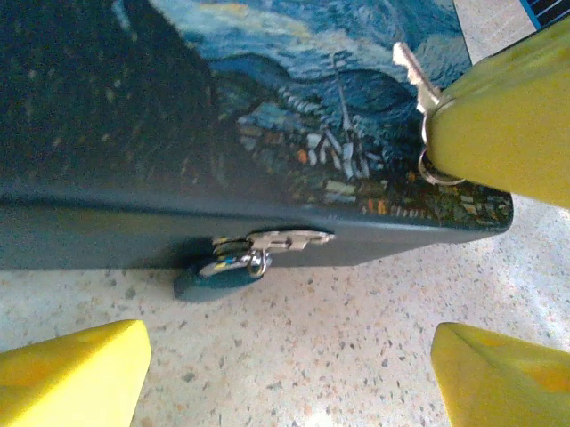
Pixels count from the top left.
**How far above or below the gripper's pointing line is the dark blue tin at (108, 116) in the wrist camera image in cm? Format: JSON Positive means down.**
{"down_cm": -6.1}

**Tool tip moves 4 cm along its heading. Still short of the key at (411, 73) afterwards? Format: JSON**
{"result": false}

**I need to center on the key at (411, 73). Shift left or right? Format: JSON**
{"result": "right"}

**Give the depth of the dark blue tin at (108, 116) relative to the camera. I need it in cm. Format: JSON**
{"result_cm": 5.7}

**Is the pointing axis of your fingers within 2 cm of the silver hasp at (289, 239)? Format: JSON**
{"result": false}

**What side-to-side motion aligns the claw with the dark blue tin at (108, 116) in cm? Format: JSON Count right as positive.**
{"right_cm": -3.1}

